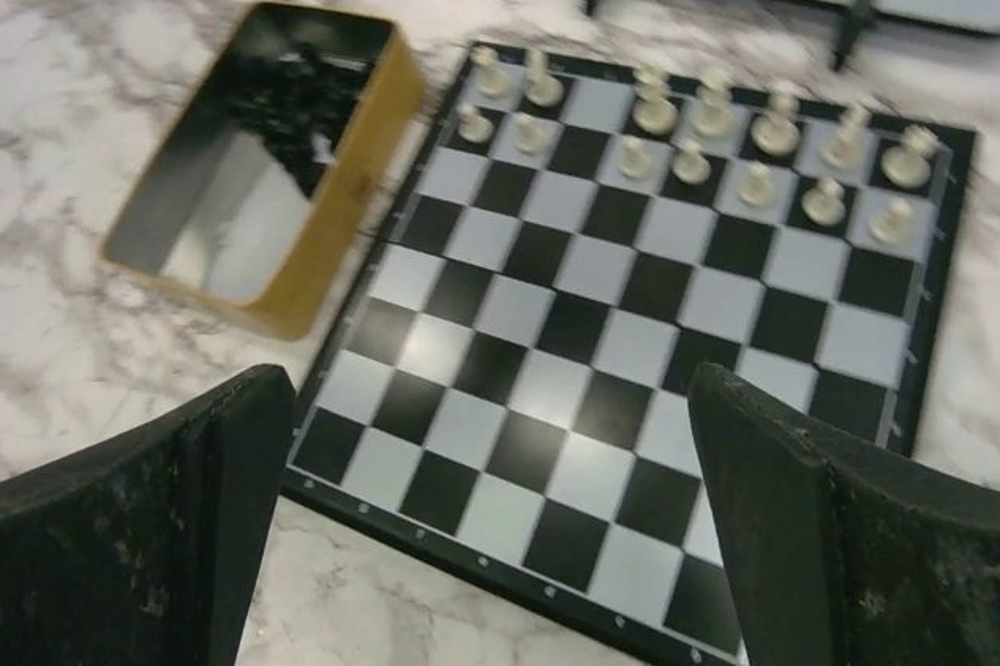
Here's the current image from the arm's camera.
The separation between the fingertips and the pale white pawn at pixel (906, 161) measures 27 cm.
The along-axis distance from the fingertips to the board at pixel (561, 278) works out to 15 cm.
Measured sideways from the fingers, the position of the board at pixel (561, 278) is 3 cm to the right.
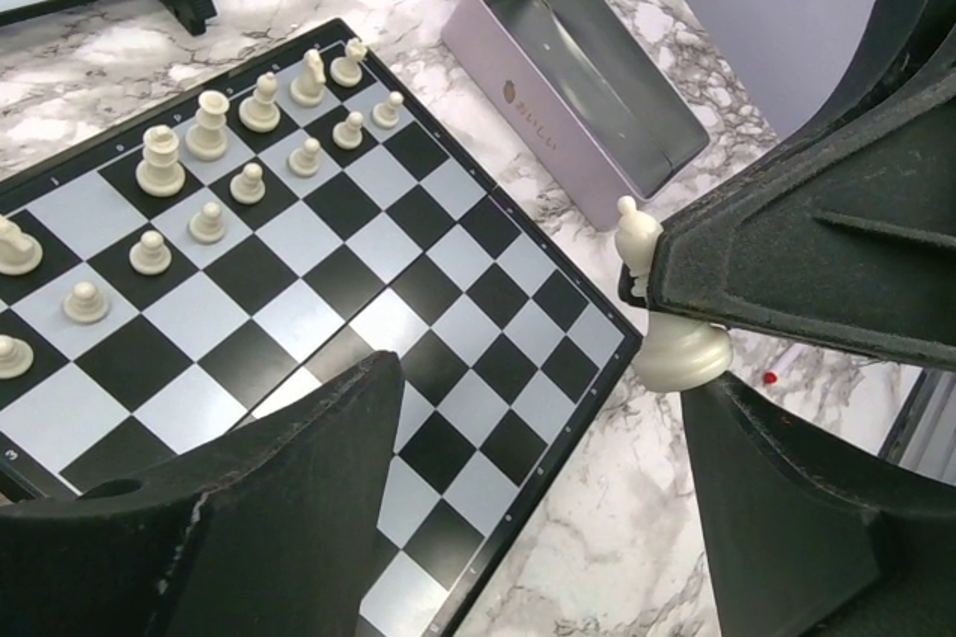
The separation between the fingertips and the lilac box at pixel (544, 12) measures 45 cm.
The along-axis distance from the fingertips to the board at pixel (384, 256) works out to 16 cm.
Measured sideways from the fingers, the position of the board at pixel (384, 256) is 9 cm to the left.
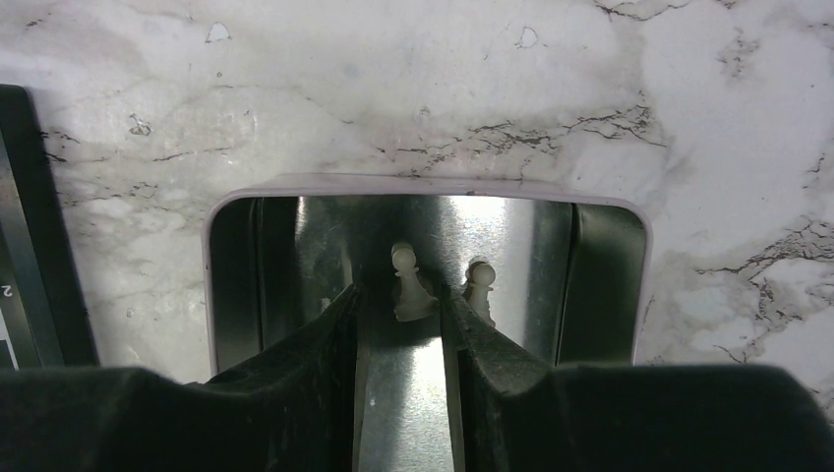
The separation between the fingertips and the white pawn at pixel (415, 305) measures 1 cm.
